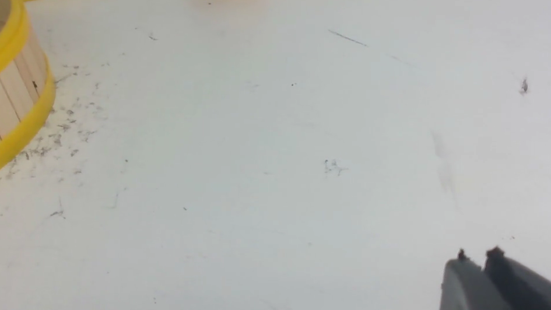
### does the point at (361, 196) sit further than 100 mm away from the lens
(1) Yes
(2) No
(1) Yes

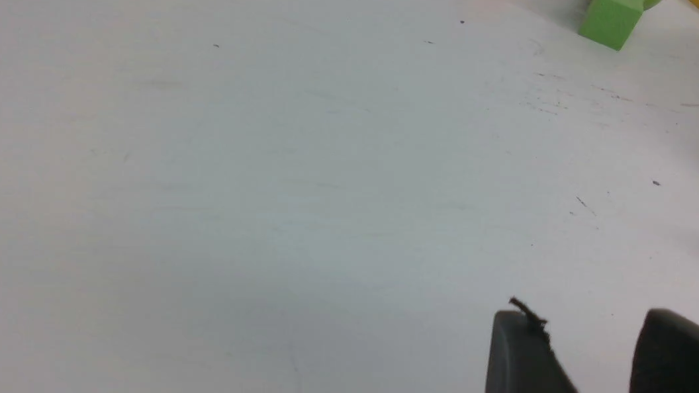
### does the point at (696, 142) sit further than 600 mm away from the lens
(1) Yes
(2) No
(2) No

